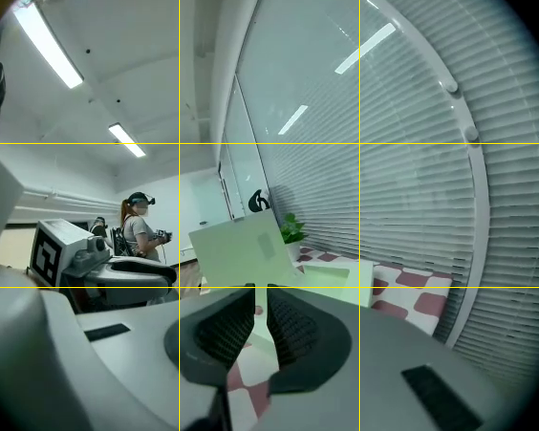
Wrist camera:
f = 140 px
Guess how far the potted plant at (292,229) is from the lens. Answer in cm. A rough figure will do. Around 65 centimeters.
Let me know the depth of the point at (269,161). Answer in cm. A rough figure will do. Around 102 centimeters.
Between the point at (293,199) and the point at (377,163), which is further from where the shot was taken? The point at (293,199).
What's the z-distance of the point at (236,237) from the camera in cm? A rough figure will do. Around 40 centimeters.
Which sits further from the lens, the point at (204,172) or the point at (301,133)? The point at (204,172).
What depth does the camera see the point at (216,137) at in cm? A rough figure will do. Around 265 centimeters.
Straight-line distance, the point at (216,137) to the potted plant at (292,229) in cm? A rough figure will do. Around 288 centimeters.
